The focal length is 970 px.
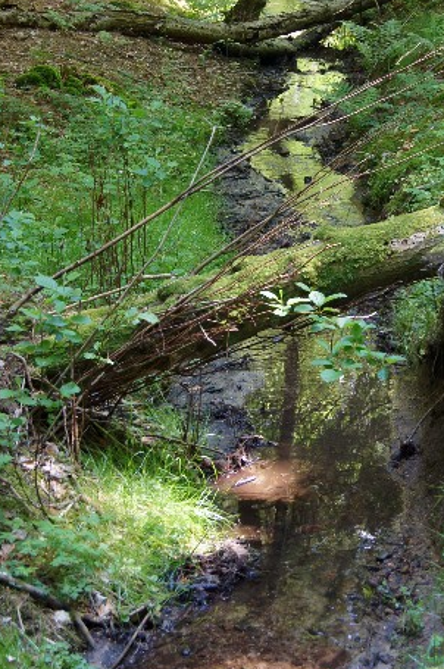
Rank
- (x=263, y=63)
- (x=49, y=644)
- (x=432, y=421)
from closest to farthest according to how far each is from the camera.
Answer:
(x=49, y=644) < (x=432, y=421) < (x=263, y=63)

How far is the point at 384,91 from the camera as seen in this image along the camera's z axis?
36.2 feet

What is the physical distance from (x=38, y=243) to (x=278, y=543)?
3.46 metres

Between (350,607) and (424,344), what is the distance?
2.24 m

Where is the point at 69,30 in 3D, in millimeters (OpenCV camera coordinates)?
(-1885, -3770, 11904)

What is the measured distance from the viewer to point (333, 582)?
187 inches

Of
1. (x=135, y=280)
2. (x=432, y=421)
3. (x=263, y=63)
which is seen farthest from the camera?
(x=263, y=63)

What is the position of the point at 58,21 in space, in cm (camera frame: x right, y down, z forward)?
(-201, -385, 1181)

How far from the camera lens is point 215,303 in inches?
212

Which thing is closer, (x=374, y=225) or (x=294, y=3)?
(x=374, y=225)

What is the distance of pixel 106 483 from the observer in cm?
522

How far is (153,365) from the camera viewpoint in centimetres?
545

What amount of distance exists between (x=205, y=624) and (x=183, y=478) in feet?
3.60

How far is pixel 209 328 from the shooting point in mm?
5509

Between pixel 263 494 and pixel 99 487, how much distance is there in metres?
0.97

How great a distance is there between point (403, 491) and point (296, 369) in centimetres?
158

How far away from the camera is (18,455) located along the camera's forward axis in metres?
4.97

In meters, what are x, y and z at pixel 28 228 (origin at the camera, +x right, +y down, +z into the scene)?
(-1.50, -0.83, 7.56)

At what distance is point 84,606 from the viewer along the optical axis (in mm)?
4559

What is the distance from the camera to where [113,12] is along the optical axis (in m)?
12.4

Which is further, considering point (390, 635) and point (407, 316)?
point (407, 316)

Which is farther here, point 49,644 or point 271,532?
point 271,532

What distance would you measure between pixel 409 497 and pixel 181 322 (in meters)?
1.61
